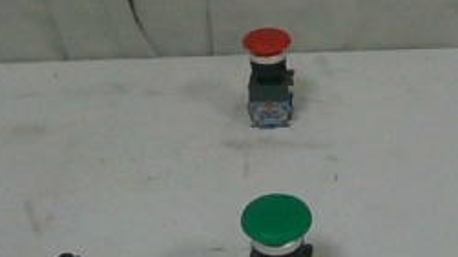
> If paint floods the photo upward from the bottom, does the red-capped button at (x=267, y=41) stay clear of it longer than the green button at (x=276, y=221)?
Yes.
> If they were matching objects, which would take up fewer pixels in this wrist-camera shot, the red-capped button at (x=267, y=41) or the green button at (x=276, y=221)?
The red-capped button.
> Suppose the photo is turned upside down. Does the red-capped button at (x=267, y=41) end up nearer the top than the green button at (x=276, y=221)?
No.
